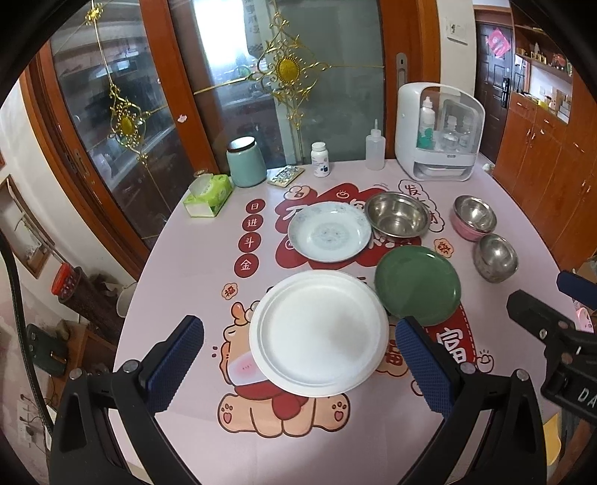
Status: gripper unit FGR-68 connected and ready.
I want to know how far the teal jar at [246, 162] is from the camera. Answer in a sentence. The teal jar at [246, 162] appears at a camera distance of 622 mm.
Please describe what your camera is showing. Gripper jaws reach over a pink table with cartoon decorations that holds plates, metal bowls, bottles and a tissue pack, with glass doors behind it.
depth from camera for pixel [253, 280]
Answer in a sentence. The z-distance from the camera to pixel [253, 280] is 455 mm.
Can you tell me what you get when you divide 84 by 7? It's 12.
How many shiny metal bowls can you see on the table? There are three metal bowls on the table.
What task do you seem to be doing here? I seem to be arranging or picking up dishes on a table.
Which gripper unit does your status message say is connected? FGR-68
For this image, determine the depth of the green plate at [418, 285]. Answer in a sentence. From the viewpoint of this photo, the green plate at [418, 285] is 385 mm away.
